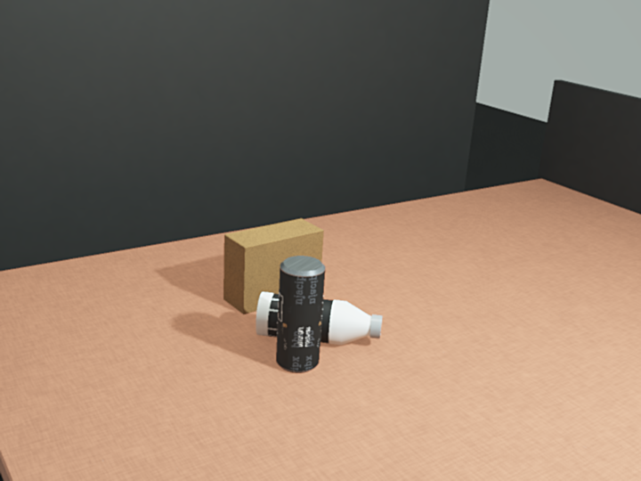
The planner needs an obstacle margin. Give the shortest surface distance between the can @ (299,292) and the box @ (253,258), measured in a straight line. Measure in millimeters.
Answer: 116
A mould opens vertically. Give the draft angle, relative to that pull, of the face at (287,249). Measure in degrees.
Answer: 0
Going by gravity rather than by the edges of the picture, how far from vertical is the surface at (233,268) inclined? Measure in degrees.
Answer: 0
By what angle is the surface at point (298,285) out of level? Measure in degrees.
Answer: 90
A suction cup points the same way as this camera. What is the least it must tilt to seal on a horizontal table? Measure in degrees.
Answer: 68
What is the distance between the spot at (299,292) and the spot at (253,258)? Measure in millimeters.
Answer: 169
